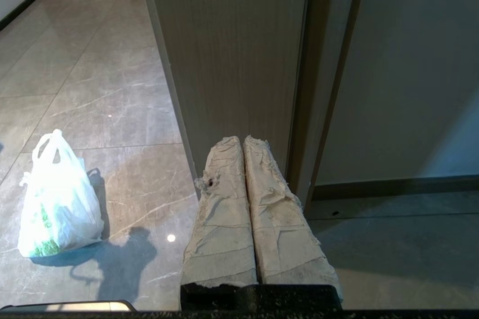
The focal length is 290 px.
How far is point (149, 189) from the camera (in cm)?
102.1
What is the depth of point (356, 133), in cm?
71.8
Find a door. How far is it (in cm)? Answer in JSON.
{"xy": [234, 67], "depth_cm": 41.2}
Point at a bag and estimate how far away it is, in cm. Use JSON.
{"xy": [57, 203], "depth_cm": 77.6}
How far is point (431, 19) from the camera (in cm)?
51.9
